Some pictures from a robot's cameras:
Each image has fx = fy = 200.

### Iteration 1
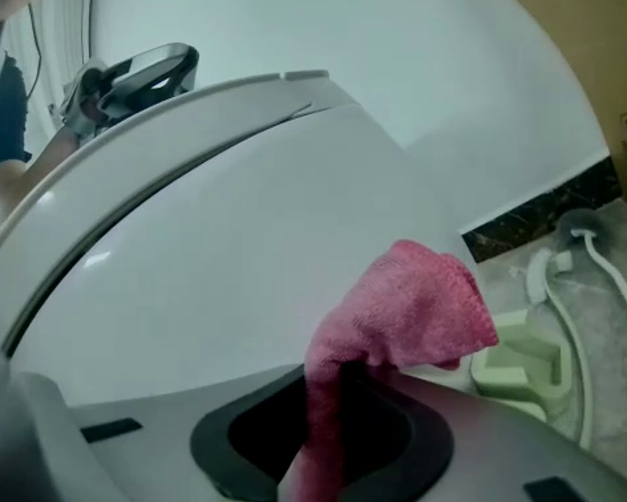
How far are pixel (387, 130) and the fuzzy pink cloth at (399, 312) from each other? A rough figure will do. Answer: 0.41 metres
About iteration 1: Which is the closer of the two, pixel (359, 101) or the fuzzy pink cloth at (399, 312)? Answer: the fuzzy pink cloth at (399, 312)
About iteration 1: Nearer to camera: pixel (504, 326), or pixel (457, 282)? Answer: pixel (457, 282)

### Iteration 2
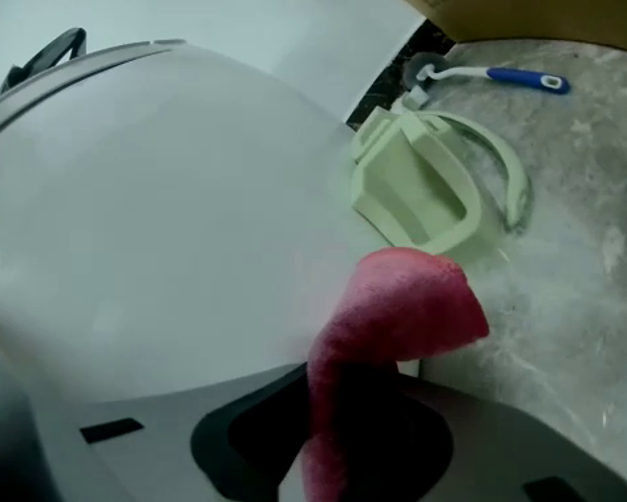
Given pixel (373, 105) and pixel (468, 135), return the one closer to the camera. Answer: pixel (468, 135)
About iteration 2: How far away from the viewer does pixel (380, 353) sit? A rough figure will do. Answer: 0.09 metres
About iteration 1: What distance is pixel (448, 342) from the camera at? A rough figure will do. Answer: 0.09 metres
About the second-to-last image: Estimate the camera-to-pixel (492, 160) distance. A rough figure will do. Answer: 0.29 metres
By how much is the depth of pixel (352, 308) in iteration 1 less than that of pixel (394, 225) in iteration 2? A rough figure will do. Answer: 0.08 metres
